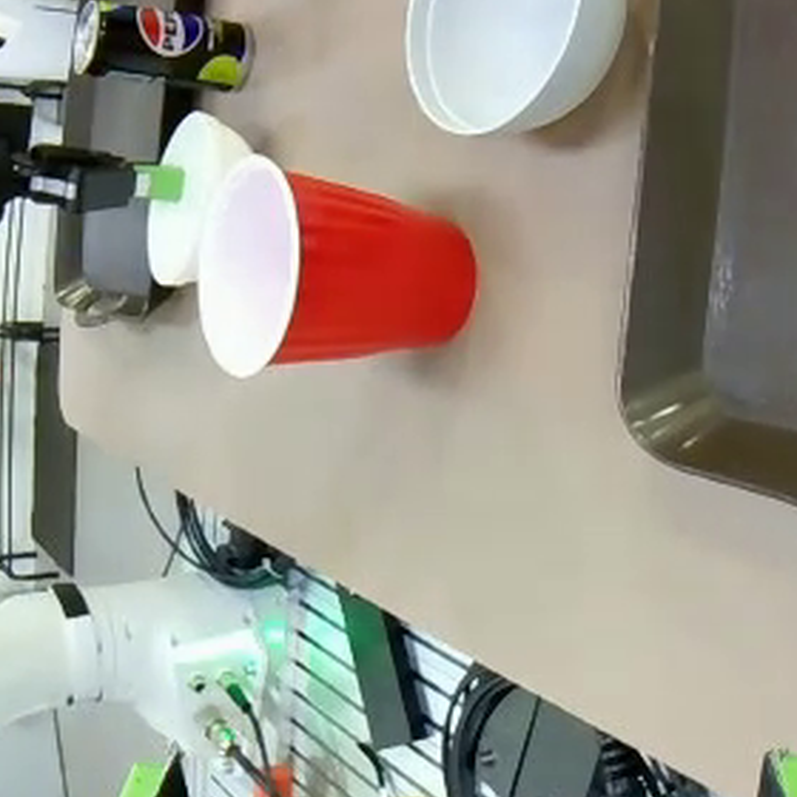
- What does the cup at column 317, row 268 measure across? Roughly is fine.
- Roughly 8cm.
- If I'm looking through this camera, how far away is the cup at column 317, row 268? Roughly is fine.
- Roughly 41cm.
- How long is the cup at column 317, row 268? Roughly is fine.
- Roughly 13cm.
